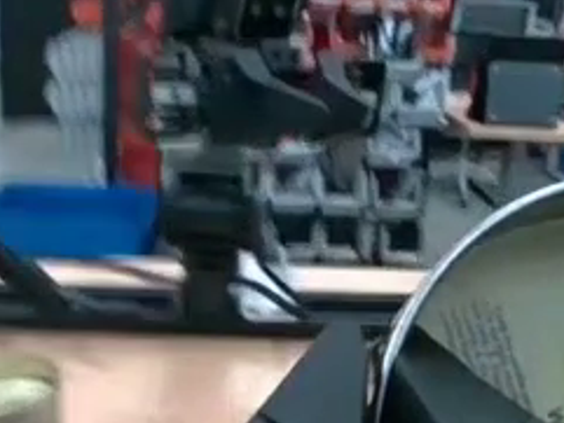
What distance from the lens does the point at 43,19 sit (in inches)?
149.38

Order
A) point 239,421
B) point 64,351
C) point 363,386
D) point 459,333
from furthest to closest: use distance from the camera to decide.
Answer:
point 64,351 > point 239,421 > point 459,333 > point 363,386

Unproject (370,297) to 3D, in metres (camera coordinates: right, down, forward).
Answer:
(0.090, 0.088, 0.763)

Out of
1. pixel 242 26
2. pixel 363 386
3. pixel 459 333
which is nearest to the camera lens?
pixel 363 386

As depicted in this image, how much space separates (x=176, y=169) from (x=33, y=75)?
11.435 ft

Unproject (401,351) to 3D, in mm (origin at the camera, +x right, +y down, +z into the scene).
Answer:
(15, 17, 92)

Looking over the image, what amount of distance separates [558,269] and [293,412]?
77mm

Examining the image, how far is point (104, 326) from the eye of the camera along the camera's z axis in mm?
693

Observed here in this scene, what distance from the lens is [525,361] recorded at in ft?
0.424

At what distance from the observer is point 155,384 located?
24.41 inches

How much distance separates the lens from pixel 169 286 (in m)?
0.764

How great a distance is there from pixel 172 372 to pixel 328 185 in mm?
1778

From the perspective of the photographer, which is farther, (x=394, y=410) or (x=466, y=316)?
(x=466, y=316)

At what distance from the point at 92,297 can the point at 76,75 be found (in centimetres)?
198.4

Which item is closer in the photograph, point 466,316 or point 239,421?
point 466,316

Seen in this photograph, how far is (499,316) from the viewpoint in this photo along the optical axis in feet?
0.424

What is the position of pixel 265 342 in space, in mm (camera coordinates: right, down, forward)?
(-15, 122, 697)

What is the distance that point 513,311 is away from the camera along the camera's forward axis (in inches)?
5.13

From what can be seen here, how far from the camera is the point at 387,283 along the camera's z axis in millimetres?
815

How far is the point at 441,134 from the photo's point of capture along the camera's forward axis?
2.266 meters

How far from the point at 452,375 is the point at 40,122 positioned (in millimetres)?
4119

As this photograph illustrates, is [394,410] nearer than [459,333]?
Yes
